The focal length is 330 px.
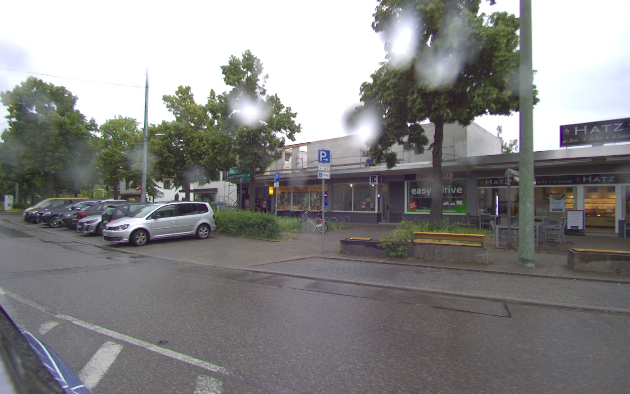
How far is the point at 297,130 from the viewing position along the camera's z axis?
21.4 metres

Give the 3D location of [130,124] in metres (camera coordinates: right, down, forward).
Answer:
(-22.15, -8.59, 40.42)

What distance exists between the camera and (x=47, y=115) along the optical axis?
1292 inches

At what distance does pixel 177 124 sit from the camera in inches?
981

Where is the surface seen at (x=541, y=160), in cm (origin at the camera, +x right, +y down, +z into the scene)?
(1118, -166, 1580)

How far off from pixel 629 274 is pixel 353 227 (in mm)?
14413

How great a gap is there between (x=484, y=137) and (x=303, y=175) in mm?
12702

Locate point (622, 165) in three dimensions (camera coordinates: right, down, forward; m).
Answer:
(14.04, -1.30, 14.70)

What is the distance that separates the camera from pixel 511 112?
14.1 m

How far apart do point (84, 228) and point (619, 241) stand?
23136mm

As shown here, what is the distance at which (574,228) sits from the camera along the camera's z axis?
607 inches

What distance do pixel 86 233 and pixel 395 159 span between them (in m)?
15.6

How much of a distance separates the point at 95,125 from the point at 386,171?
3012 cm

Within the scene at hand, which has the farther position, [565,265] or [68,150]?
[68,150]

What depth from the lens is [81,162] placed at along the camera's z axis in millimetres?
35826

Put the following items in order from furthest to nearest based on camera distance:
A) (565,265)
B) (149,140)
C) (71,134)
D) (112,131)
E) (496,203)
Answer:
(112,131)
(71,134)
(149,140)
(496,203)
(565,265)

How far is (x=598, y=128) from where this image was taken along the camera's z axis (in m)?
14.5

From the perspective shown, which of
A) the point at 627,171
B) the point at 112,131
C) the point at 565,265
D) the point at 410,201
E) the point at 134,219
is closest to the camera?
the point at 565,265

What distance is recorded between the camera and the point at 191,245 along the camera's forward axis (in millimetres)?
12496

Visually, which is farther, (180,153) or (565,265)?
(180,153)

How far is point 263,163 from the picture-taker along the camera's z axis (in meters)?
20.6

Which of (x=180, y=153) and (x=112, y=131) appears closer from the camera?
(x=180, y=153)

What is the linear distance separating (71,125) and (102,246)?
2659 cm
